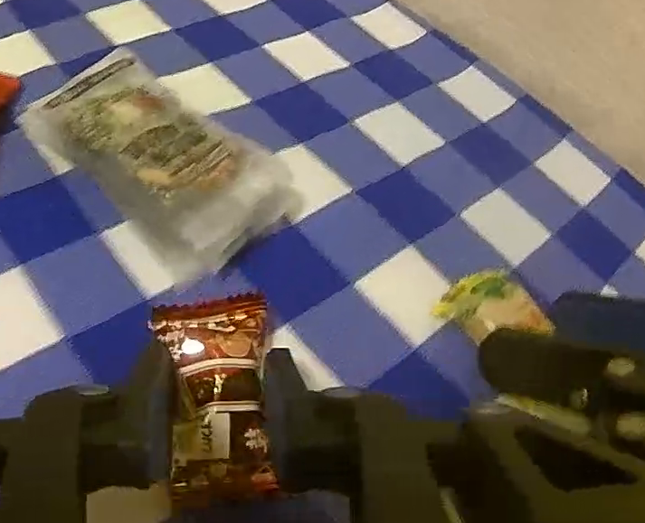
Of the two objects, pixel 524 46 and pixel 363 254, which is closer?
pixel 363 254

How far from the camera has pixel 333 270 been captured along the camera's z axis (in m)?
0.208

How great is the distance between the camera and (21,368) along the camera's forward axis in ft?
0.529

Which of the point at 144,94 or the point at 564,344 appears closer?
the point at 564,344

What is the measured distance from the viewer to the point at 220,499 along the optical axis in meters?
0.147

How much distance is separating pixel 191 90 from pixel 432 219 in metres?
0.102

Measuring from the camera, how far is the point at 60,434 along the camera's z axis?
0.085 metres

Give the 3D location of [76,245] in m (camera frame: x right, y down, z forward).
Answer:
(-0.072, -0.004, 0.190)

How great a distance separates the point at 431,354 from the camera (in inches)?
7.77

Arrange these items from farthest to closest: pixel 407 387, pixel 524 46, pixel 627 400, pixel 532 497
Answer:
pixel 524 46, pixel 407 387, pixel 627 400, pixel 532 497

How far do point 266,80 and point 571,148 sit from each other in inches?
5.37

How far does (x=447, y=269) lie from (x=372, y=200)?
0.036 metres

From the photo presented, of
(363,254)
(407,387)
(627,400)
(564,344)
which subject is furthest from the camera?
(363,254)

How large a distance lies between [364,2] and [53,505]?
29.8cm

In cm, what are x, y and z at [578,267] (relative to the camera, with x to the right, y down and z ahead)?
(9.5, 0.4, 23.7)

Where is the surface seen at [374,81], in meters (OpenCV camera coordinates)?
(0.023, -0.075, 0.278)

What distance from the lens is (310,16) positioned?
0.983 ft

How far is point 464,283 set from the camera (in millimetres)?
206

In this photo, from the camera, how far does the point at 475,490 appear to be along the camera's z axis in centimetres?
9.0

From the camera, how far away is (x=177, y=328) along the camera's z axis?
15.6 cm

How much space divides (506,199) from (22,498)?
215 mm

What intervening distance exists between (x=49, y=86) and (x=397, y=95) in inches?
5.55
